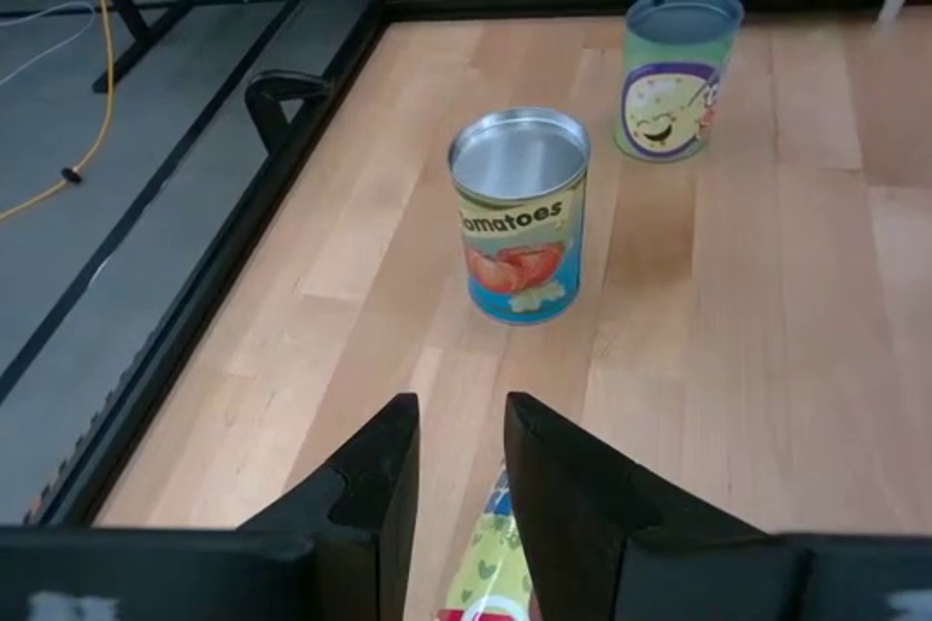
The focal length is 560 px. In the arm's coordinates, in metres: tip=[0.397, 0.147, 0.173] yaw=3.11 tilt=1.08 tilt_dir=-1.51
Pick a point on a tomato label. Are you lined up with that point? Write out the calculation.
Tomato label: at (522, 214)
Spot straight below the gripper: (498, 591)
Error right in the picture ≈ 0.029 m
Error up in the picture ≈ 0.148 m
Picture right, in the arm's axes = (cos(yaw), sin(yaw)) = (cos(3.11), sin(3.11)) = (-1.000, 0.032)
Picture up, in the arm's axes = (-sin(yaw), cos(yaw)) = (-0.032, -1.000)
Move = error right × picture right + error up × picture up = 0.029 × (-1.000, 0.032) + 0.148 × (-0.032, -1.000) = (-0.034, -0.147) m
Goal = tip + move = (0.397, 0.147) + (-0.034, -0.147) = (0.363, 0.000) m
Length of the move = √((-0.034)² + (-0.147)²) = 0.151 m
Lined up (within 0.02 m)? 0.151 ≥ 0.02, so no
